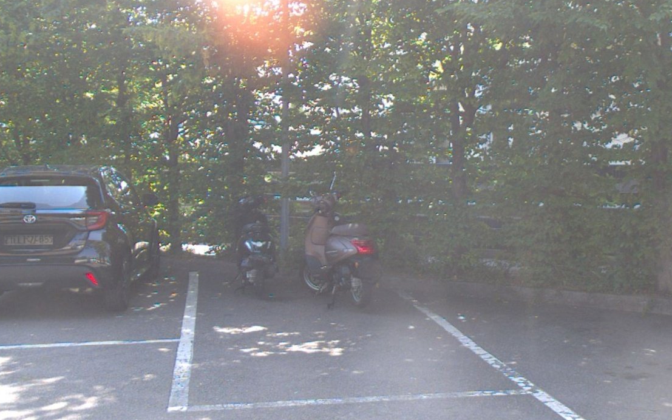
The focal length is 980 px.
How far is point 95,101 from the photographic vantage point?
1461 cm

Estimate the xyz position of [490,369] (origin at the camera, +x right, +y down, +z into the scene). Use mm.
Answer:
(1169, 1158, 7401)

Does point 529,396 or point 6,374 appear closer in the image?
point 529,396

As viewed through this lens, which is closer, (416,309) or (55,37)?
(416,309)

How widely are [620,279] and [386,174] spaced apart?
311 cm

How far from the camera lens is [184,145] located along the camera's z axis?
14.1 m

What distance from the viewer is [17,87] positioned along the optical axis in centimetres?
1465

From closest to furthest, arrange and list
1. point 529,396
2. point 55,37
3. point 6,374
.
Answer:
point 529,396 < point 6,374 < point 55,37

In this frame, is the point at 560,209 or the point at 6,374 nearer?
the point at 6,374

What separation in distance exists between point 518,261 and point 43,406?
6.60 metres

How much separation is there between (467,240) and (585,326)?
2.55 m

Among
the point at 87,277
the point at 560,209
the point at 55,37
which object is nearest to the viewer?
the point at 87,277

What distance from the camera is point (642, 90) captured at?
384 inches

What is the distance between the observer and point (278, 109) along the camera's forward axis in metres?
14.3

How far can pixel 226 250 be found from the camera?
1423 cm

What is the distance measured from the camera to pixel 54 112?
1531 cm

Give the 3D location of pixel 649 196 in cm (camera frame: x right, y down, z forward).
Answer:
(312, -12, 954)

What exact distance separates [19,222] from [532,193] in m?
5.41

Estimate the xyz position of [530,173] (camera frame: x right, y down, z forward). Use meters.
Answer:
(2.14, -0.38, 10.69)

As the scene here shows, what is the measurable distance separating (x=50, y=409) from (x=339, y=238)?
424cm

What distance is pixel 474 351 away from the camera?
8020mm

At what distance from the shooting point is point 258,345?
858cm

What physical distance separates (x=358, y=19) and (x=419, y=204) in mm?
2314
